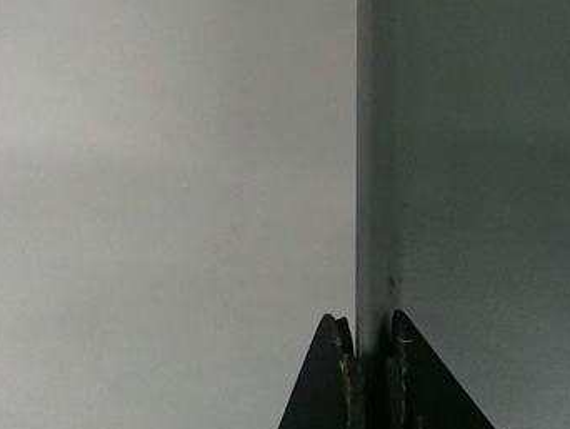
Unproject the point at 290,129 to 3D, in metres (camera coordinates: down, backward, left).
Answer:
(-0.028, -0.222, -0.002)

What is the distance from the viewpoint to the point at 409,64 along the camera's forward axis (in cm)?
12.4

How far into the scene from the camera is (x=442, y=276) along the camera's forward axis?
0.110 metres

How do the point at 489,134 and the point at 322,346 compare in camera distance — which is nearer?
the point at 322,346

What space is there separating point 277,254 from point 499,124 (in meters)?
0.108

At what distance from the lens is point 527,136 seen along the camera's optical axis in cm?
11.5

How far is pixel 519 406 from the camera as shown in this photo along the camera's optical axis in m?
0.105

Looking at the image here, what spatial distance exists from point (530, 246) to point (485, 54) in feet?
0.117

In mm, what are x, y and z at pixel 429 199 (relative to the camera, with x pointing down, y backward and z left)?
(-3, -116, -25)

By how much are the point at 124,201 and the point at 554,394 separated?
0.483 feet

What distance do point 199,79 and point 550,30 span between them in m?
0.131

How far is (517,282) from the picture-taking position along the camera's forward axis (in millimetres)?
109

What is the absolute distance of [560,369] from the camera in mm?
106

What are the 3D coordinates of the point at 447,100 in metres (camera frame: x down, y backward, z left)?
(-0.020, -0.120, -0.029)

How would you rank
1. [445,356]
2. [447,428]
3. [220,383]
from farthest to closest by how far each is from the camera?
[220,383] → [445,356] → [447,428]

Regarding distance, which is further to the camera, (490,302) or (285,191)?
(285,191)

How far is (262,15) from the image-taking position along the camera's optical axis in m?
0.231

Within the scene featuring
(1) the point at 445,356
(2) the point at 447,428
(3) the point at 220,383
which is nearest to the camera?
(2) the point at 447,428

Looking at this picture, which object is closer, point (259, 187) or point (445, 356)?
point (445, 356)

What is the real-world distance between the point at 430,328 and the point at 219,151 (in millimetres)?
127

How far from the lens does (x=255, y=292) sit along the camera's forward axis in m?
0.210

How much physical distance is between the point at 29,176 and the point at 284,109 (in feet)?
0.277

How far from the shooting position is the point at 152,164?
0.714ft
